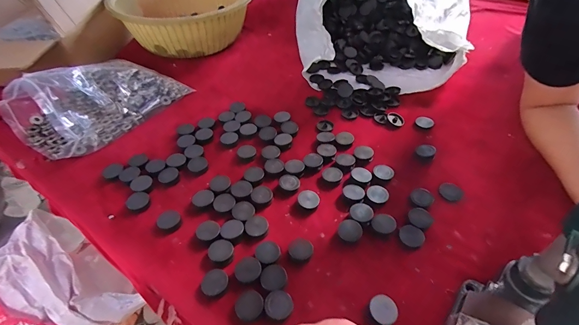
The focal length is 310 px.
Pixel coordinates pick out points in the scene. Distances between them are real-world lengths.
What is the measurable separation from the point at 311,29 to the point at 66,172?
1.944ft

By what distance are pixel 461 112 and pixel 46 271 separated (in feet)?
3.02

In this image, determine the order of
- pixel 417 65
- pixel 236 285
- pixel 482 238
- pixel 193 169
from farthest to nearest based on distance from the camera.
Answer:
pixel 417 65 → pixel 193 169 → pixel 482 238 → pixel 236 285

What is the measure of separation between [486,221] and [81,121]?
701 millimetres

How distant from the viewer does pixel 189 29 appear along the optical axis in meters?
0.69

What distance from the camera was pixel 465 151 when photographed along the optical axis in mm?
552

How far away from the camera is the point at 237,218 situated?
449mm

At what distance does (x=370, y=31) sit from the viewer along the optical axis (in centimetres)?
77.4

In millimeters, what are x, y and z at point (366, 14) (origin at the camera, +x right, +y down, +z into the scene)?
(192, -371, 781)

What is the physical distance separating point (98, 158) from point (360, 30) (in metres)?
0.64

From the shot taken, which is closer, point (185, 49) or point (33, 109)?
point (33, 109)

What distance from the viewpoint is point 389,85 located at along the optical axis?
672mm

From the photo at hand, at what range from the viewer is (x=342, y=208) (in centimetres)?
47.4

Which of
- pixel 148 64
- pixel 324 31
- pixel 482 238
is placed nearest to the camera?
pixel 482 238

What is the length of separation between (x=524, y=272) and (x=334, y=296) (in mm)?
216

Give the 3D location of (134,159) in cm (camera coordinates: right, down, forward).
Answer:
(-26.9, -0.5, 54.4)

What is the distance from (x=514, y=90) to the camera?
65.2 centimetres

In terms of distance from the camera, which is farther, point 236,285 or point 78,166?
point 78,166

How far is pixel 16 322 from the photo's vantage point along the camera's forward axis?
2.220ft

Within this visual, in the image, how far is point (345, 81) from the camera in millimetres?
677

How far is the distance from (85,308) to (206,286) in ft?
1.51

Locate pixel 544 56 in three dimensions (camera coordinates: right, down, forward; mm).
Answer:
(423, -176, 518)

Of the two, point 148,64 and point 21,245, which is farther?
point 148,64
